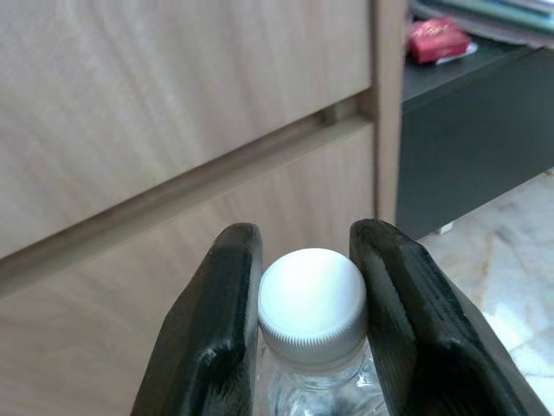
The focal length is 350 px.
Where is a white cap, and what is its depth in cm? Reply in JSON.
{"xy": [312, 309], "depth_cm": 8.0}
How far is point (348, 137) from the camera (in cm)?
19.0
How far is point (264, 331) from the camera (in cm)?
8.1
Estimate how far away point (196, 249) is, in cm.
19.1
